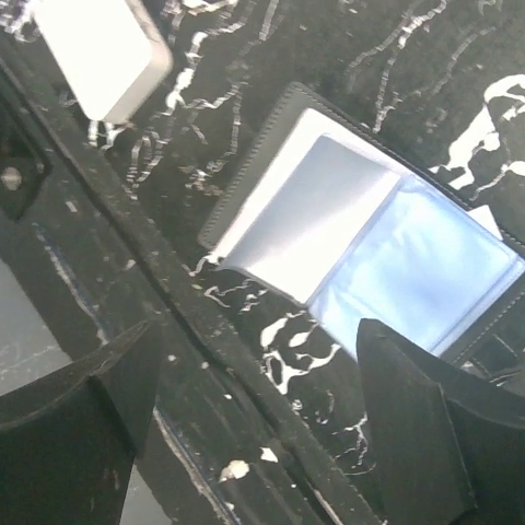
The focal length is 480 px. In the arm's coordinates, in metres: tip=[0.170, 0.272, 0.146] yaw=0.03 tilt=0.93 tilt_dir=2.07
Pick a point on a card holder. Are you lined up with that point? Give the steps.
Card holder: at (337, 223)
Going straight down, the gripper lands at: (375, 288)
Gap right in the picture: about -0.018 m
Gap up in the picture: about 0.034 m
Picture right, in the arm's axes = (cos(yaw), sin(yaw)) = (cos(0.03), sin(0.03)) = (1.000, 0.030)
Picture up, in the arm's axes = (-sin(yaw), cos(yaw)) = (-0.030, 1.000)
Move = gap right * picture right + gap up * picture up = -0.018 * (1.000, 0.030) + 0.034 * (-0.030, 1.000) = (-0.019, 0.033) m
New position = tip + move = (0.170, 0.272) + (-0.019, 0.033) = (0.151, 0.305) m
Distance to move = sqrt((-0.019)^2 + 0.033^2) = 0.038 m
Lined up (within 0.02 m)? 0.038 >= 0.02, so no
